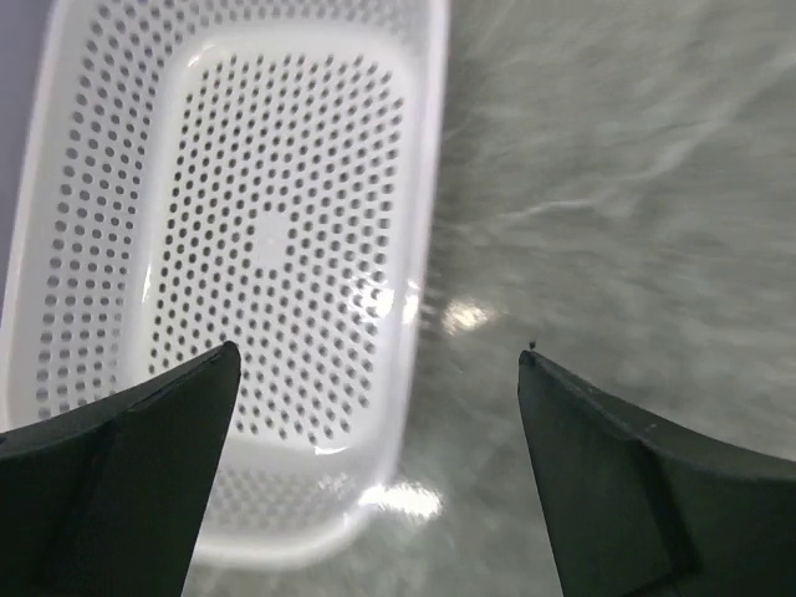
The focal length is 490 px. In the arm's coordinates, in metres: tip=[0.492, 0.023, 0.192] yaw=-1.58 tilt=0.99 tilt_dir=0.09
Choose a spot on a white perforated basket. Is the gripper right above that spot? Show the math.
White perforated basket: at (230, 161)
Spot straight below the gripper: (430, 356)
Error right in the image ≈ -0.142 m
Error up in the image ≈ 0.138 m
Image right, in the arm's axes = (cos(yaw), sin(yaw)) = (cos(-1.58), sin(-1.58)) = (-0.009, -1.000)
Image up, in the arm's axes = (-sin(yaw), cos(yaw)) = (1.000, -0.009)
Move = error right · image right + error up · image up = -0.142 · (-0.009, -1.000) + 0.138 · (1.000, -0.009) = (0.139, 0.141) m
Goal = tip + move = (0.492, 0.023) + (0.139, 0.141) = (0.631, 0.164) m
Length of the move = √(0.139² + 0.141²) = 0.198 m
Lined up (within 0.02 m)? 0.198 ≥ 0.02, so no
